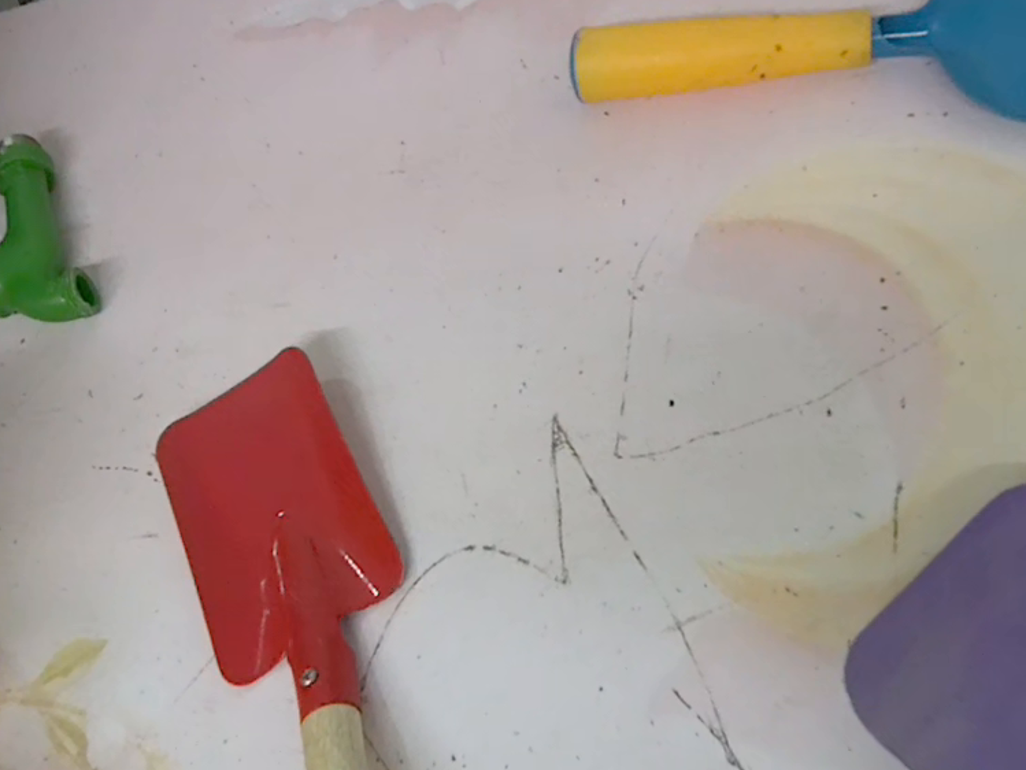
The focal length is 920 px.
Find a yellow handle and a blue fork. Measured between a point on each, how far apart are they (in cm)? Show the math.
Yellow handle: at (634, 60), depth ~ 32.5 cm
Blue fork: at (999, 32), depth ~ 29.5 cm
Gap across the image ~ 11.2 cm
Depth gap = 32.5 - 29.5 = 3.0 cm
Straight-line distance = sqrt(gap across the image**2 + depth gap**2) = sqrt(11.2**2 + 3.0**2) = 11.6 cm
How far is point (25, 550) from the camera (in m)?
0.352
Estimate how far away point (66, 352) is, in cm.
38.9
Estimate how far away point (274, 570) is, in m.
0.302
